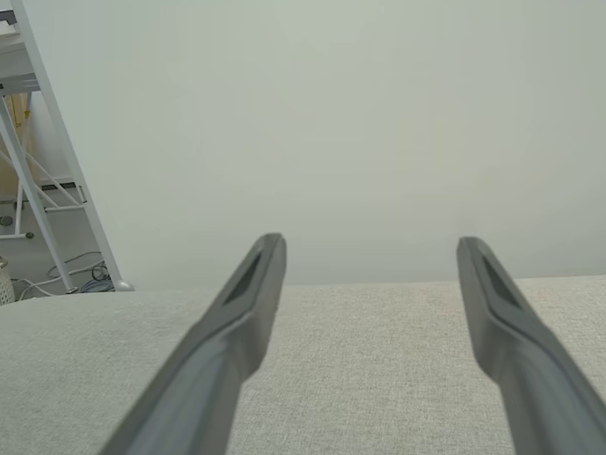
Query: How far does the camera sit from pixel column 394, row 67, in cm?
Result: 60.2 centimetres
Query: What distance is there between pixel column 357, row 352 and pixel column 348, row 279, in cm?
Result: 39.4 centimetres
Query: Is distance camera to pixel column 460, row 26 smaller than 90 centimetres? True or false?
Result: True
